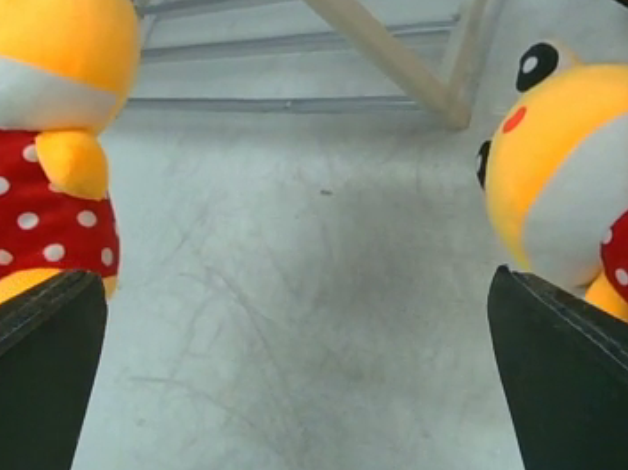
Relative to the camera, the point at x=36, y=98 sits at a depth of 28.5 cm.
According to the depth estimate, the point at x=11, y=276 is 30.0 cm from the camera.
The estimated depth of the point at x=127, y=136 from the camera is 73.5 cm.
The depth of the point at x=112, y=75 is 29.6 cm.
